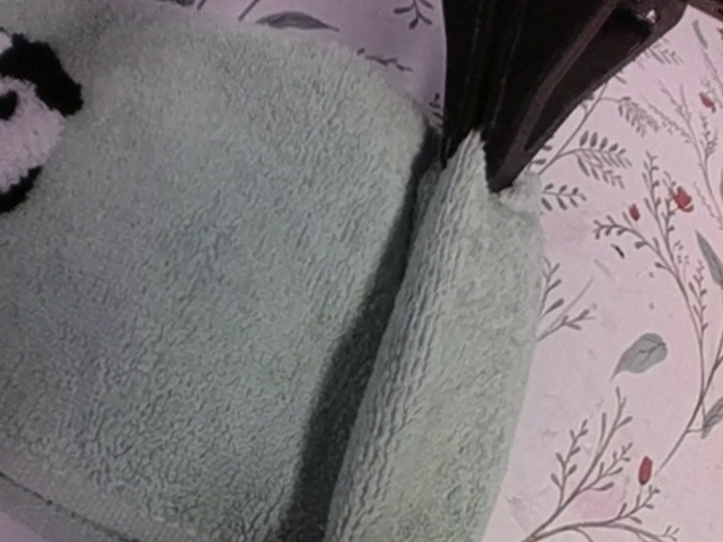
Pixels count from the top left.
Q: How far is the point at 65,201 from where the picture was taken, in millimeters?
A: 108
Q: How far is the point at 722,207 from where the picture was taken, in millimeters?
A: 191
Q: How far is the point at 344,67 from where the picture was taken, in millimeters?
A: 142
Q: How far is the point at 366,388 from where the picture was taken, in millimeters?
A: 107
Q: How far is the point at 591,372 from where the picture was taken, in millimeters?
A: 142
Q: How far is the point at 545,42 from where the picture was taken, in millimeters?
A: 103
